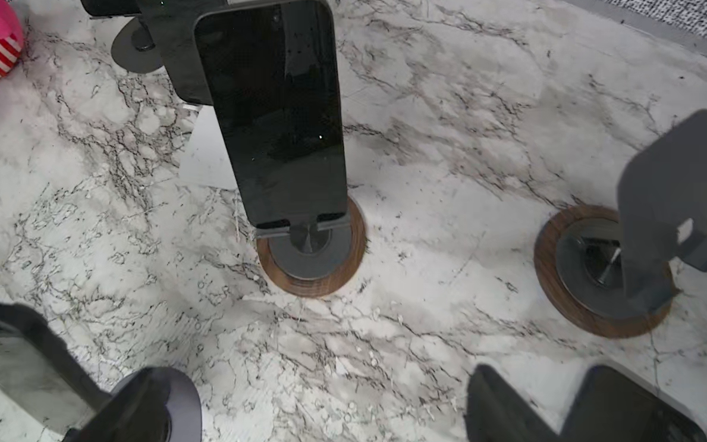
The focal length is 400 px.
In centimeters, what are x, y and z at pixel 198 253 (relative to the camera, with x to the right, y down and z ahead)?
(-13.9, 2.5, 34.7)

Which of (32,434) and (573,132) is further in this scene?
(573,132)

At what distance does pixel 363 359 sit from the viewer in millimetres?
323

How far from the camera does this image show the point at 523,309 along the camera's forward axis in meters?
0.332

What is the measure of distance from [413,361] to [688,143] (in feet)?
0.697

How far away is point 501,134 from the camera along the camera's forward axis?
1.226ft

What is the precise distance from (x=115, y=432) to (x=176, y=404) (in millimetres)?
274

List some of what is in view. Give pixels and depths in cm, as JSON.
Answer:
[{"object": "dark phone", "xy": [635, 438], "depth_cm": 30.1}, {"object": "wood-based phone stand", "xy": [311, 253], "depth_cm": 33.4}, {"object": "empty wood-based stand", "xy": [647, 223], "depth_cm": 24.6}]

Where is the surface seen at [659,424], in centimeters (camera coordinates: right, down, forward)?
(19.6, 12.0, 30.3)

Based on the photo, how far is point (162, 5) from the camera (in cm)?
26.6

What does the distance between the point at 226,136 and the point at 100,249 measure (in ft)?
0.693

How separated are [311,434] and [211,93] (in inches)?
9.32

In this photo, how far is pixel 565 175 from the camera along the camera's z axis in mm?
362

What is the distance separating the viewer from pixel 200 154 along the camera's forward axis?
366mm

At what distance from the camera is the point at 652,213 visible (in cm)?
24.3

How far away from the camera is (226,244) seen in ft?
1.147

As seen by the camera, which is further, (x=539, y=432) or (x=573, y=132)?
(x=573, y=132)

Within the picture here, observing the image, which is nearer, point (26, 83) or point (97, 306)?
point (97, 306)
